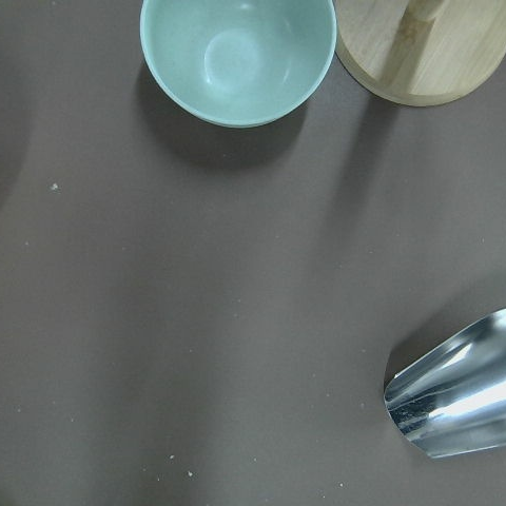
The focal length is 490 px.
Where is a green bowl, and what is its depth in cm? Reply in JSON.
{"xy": [237, 54], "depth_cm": 37.9}
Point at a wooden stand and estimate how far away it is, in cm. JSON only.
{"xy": [426, 54], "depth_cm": 38.2}
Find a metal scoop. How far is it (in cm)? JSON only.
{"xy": [494, 383], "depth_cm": 36.5}
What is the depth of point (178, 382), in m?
0.378
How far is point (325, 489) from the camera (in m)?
0.378
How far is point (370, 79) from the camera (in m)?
0.383
